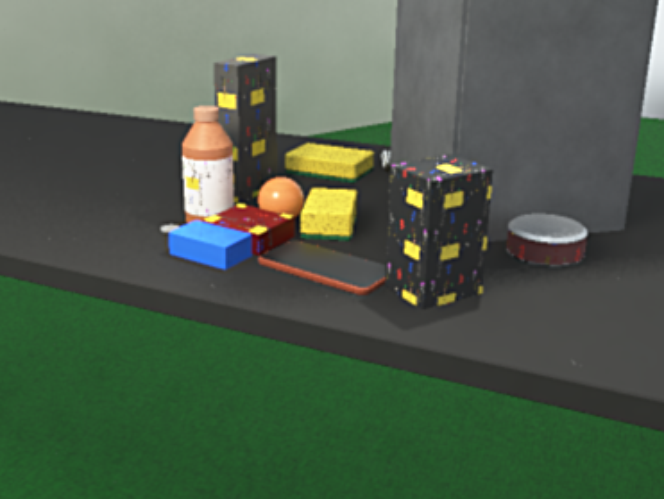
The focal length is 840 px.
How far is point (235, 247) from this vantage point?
92.8 centimetres

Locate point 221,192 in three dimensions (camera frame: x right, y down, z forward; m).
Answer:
(-0.138, -0.071, 1.033)

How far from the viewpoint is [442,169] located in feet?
2.708

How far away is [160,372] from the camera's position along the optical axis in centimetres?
227.6

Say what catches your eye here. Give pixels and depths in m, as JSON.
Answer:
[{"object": "block", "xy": [210, 244], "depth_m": 0.922}, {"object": "box", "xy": [256, 224], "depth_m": 0.977}, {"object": "can", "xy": [546, 240], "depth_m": 0.932}]

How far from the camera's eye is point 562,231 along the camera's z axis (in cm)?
95.1

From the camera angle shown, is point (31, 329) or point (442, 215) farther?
point (31, 329)

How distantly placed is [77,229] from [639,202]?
0.740 meters

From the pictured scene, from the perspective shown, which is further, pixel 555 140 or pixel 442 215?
pixel 555 140

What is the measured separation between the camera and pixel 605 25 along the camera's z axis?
37.47 inches

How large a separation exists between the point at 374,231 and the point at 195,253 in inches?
9.10

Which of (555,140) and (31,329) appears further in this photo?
(31,329)

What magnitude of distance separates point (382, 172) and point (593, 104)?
14.51 inches

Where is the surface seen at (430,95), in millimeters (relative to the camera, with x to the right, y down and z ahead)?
(117, -184, 1012)

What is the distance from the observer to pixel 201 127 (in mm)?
1012

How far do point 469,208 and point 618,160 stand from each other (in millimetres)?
288

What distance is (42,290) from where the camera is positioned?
2.746 m

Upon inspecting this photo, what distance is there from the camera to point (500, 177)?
3.240 ft
